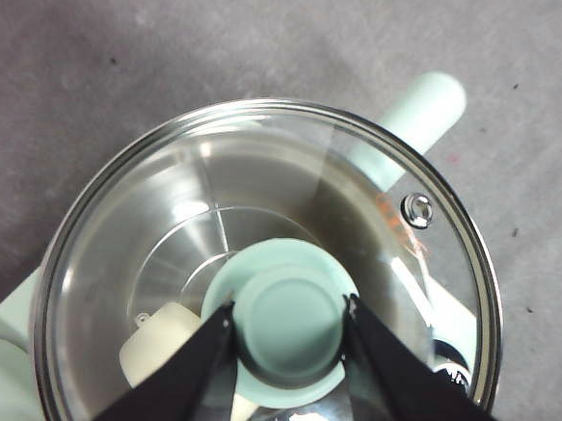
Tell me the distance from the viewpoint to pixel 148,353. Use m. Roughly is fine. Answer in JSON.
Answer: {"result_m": 0.19}
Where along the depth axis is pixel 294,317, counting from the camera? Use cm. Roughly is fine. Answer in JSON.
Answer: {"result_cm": 10}
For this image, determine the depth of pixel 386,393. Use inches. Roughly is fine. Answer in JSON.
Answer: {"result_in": 3}
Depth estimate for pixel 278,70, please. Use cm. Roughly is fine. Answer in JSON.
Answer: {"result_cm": 34}
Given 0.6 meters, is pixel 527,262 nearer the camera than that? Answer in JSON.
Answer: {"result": true}
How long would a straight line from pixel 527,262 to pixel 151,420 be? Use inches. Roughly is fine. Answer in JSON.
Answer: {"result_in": 14}
